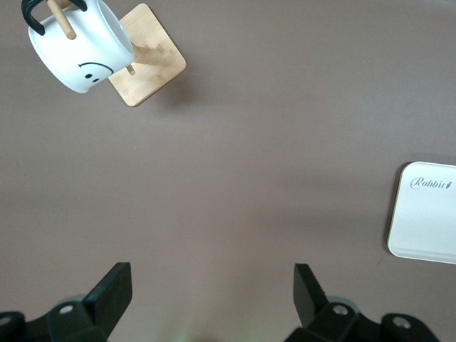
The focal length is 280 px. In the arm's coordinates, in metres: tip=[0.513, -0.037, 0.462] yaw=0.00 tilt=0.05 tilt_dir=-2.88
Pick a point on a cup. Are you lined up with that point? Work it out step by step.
Cup: pixel (81, 62)
Spot straight below the gripper: (235, 180)
Offset right in the image ≈ -0.174 m
Offset up in the image ≈ 0.181 m
Image right, in the arm's axes = (cos(yaw), sin(yaw)) = (cos(0.00), sin(0.00)) = (1.000, 0.000)
Image up, in the arm's axes = (-sin(yaw), cos(yaw)) = (0.000, 1.000)
Move = offset right · image right + offset up · image up = -0.174 · (1.000, 0.000) + 0.181 · (0.000, 1.000) = (-0.174, 0.181) m
New position = tip + move = (0.513, -0.037) + (-0.174, 0.181) = (0.339, 0.144) m
Distance to move = √((-0.174)² + 0.181²) = 0.251 m
Lined up (within 0.02 m)? 0.251 ≥ 0.02, so no
